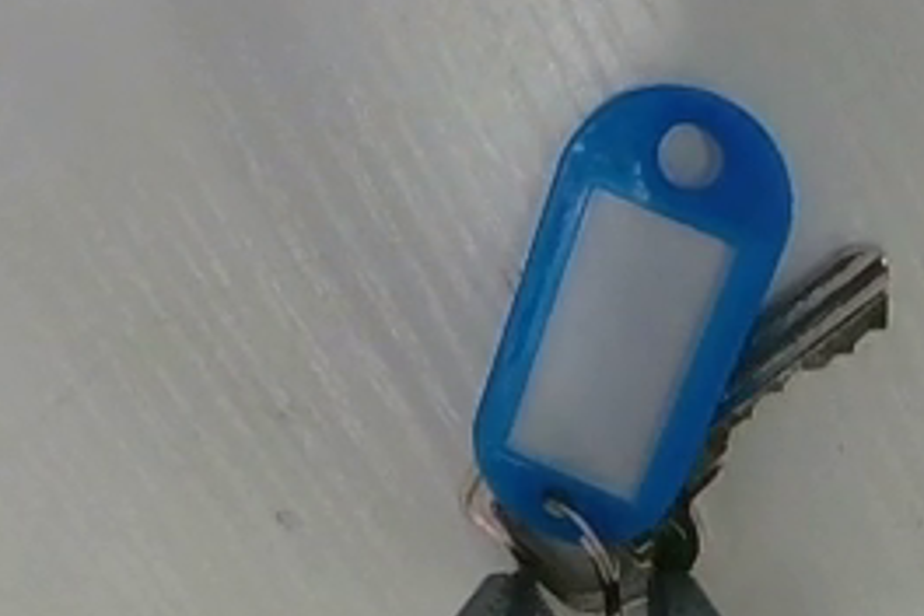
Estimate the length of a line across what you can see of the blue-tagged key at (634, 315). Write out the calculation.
True span ≈ 2.2 cm
Edge pixels: (524, 279), (740, 351)
Apparent span = sqrt((740 - 524)^2 + (351 - 279)^2) = 228 px
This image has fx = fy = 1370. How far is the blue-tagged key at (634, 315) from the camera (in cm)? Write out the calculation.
Depth = focal length * true span / apparent span = 1370 * 2.2 / 228 = 13.2 cm
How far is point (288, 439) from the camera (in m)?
0.149
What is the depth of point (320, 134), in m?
0.130
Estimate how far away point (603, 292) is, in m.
0.129
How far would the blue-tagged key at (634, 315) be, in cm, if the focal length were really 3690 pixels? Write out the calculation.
Depth = focal length * true span / apparent span = 3690 * 2.2 / 228 = 35.6 cm
